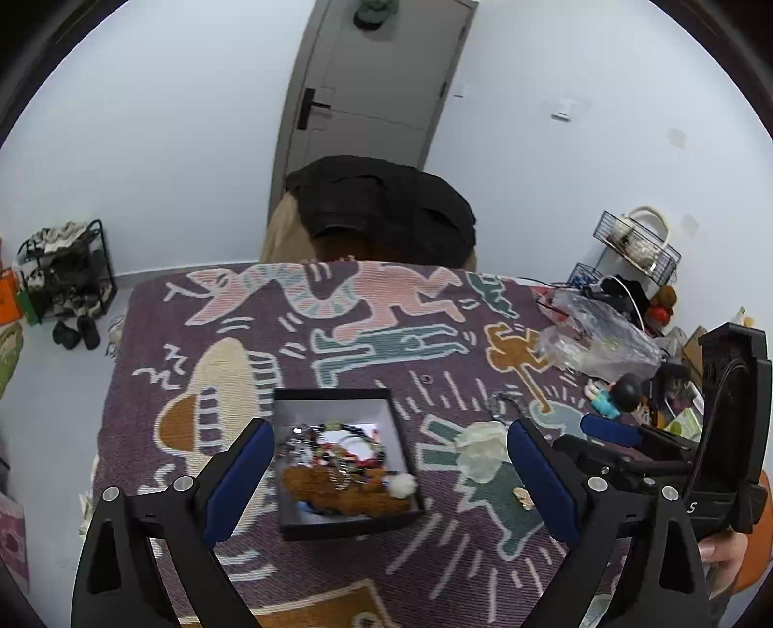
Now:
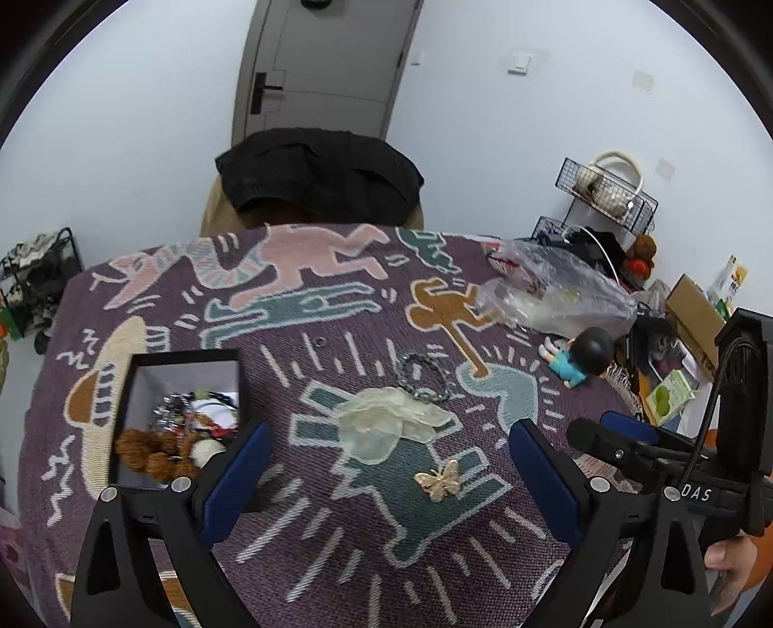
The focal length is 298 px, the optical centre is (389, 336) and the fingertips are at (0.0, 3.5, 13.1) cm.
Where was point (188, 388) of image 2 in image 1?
[319, 420]
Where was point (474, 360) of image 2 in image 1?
[540, 398]
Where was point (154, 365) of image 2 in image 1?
[295, 399]
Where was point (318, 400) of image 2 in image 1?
[435, 431]
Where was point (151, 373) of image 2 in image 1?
[287, 406]
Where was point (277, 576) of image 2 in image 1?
[421, 580]
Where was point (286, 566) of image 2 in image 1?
[428, 570]
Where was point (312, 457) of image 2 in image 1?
[438, 479]
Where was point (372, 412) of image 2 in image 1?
[488, 442]
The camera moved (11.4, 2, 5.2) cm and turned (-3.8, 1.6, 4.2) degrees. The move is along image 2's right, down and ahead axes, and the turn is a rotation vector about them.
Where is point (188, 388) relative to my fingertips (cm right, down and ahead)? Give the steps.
Match in image 1: (319, 420)
Lens distortion: too large to triangulate
Estimated depth ≈ 22.0 cm
Right of the camera ≈ -17.9 cm
Down from the camera ≈ 4.7 cm
Offset = (right, down, depth) − fingertips = (-17.9, 4.7, 22.0) − (0.0, 3.5, 13.1) = (-17.9, 1.2, 8.9) cm
Would the fingertips close on that exact spot? no
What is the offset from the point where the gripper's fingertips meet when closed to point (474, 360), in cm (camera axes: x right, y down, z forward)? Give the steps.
Match in image 1: (540, 398)
Lens distortion: too large to triangulate
Estimated depth ≈ 35.1 cm
Right of the camera ≈ 10.4 cm
Down from the camera ≈ 3.0 cm
Offset = (right, down, depth) − fingertips = (10.4, 3.0, 35.1) − (0.0, 3.5, 13.1) = (10.4, -0.5, 22.0) cm
Would the fingertips close on that exact spot? no
